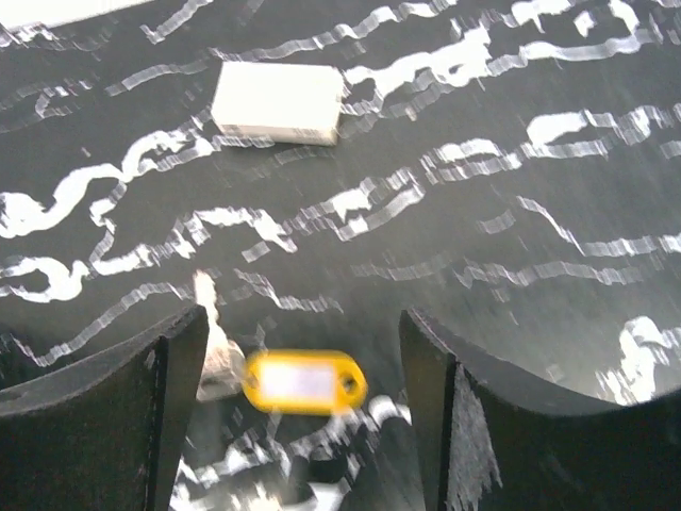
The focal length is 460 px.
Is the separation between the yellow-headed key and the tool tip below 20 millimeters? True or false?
False
